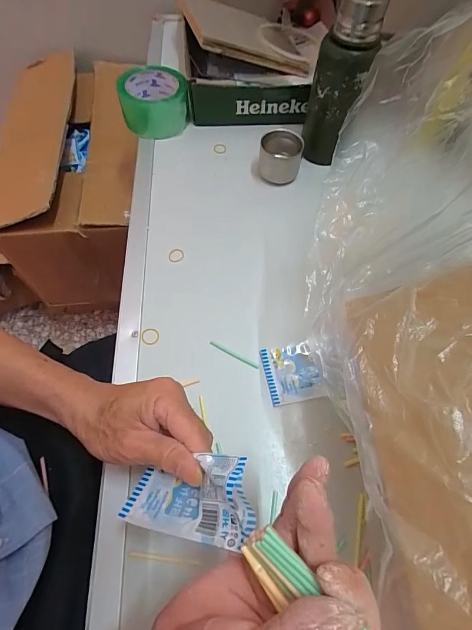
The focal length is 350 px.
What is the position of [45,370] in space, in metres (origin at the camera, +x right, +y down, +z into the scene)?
(-0.164, 0.047, 0.298)

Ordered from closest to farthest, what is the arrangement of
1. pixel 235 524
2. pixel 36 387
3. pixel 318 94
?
1. pixel 235 524
2. pixel 36 387
3. pixel 318 94

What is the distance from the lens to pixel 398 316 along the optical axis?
0.766 feet

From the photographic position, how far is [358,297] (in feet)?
0.95

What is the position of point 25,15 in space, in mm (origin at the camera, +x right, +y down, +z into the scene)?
(-416, -591, 681)

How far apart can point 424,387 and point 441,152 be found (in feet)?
0.55

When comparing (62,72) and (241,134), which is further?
(62,72)

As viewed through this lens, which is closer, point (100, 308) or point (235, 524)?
point (235, 524)

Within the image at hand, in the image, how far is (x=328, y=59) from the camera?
0.42m

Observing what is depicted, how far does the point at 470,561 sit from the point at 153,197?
603mm

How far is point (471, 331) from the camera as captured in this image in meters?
0.21

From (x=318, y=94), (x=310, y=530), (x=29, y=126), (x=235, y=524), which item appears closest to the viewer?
(x=310, y=530)

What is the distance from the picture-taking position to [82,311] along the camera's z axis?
1.12 m

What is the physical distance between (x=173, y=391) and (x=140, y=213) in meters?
0.43

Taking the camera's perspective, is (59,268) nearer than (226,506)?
No

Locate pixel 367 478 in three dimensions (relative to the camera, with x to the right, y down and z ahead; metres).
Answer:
(0.088, 0.109, 0.231)

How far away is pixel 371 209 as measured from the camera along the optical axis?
0.925 feet

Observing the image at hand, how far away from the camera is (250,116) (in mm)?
547

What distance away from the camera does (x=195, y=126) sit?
0.56 meters

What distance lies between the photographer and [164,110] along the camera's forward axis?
0.50m

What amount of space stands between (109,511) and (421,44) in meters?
0.44

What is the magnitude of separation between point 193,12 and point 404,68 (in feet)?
1.70

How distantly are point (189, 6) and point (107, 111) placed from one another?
34.4cm
